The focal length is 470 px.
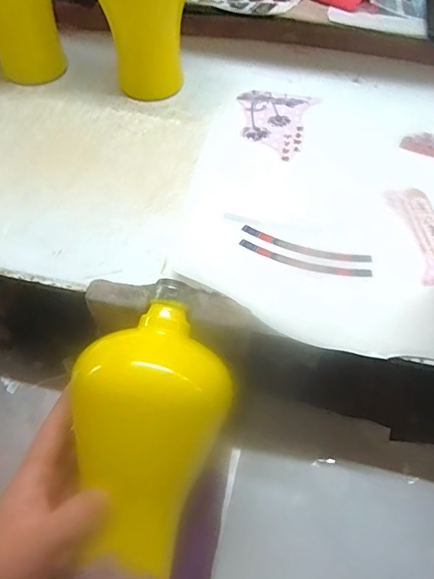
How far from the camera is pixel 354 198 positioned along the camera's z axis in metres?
0.438

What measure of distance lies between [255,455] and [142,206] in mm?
247

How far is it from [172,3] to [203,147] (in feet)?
0.418

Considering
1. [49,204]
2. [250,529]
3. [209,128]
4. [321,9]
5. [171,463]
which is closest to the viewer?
[171,463]

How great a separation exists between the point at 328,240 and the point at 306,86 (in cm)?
22.8

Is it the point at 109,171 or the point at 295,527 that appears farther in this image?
the point at 109,171

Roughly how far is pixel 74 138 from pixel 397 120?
33.1 centimetres

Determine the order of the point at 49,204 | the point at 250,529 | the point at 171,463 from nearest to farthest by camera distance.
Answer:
the point at 171,463, the point at 250,529, the point at 49,204

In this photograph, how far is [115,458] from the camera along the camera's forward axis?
293mm

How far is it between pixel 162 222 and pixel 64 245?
0.086 meters

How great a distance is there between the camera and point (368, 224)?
16.43 inches

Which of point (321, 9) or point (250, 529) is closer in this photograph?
point (250, 529)

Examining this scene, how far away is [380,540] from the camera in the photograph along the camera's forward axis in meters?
0.383

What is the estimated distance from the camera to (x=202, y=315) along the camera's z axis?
0.335 m

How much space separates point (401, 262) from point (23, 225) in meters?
0.323

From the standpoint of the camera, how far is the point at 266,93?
0.534 m

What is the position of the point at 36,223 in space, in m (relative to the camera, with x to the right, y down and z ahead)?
(-0.158, -0.057, 0.425)

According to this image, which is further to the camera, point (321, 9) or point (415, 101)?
point (321, 9)

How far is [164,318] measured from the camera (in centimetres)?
32.9

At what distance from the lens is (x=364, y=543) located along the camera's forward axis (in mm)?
383

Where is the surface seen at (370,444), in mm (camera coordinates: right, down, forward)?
(143, 144, 428)

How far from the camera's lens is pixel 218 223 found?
42.1 centimetres

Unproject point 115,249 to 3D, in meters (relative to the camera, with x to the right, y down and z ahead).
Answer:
(-0.086, -0.033, 0.407)
